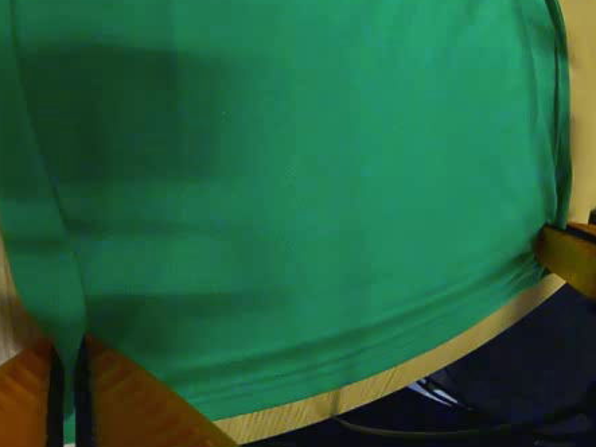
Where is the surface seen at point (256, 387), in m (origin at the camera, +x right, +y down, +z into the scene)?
(-0.012, 0.084, 0.188)

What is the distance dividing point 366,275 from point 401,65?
0.103 metres

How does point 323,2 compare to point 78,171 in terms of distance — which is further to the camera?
point 323,2

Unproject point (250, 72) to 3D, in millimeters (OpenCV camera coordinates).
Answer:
(-12, -54, 132)

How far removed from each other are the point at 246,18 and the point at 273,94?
0.030 m

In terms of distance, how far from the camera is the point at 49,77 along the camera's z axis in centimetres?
9.5

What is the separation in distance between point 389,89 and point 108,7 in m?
0.118

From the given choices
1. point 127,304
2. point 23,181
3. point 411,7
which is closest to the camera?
point 23,181

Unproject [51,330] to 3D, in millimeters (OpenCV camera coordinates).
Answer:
(-77, 43, 121)

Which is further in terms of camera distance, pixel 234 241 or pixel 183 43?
pixel 234 241

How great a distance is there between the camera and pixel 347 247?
7.28 inches

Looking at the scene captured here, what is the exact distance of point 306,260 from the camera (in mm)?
173

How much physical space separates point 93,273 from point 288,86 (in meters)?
0.096

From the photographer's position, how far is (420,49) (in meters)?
0.181

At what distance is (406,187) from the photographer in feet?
0.647

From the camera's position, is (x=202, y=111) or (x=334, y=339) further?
(x=334, y=339)

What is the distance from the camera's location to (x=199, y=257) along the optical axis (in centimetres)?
14.3

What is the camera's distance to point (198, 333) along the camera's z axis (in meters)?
0.156

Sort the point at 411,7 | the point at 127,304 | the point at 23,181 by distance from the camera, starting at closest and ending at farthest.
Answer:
the point at 23,181 < the point at 127,304 < the point at 411,7

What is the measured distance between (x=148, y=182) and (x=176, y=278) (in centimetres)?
4.0

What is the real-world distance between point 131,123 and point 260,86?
0.151 ft

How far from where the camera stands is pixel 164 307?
0.143 metres

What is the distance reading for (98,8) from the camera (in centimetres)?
9.6
